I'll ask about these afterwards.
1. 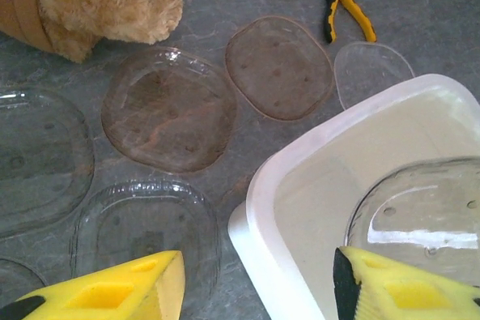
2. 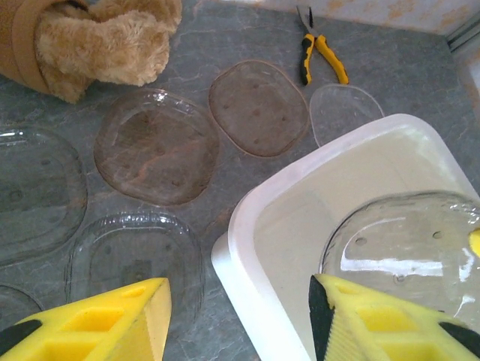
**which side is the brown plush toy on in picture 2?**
Left.

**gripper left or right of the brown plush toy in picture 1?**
Right.

